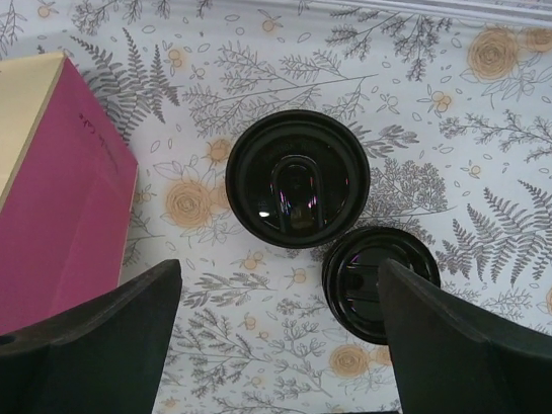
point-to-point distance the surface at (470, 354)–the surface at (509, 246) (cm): 33.3
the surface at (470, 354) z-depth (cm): 7.4
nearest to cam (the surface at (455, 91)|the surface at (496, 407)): surface at (496, 407)
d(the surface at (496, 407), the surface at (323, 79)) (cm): 29.3
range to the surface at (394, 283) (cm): 12.5
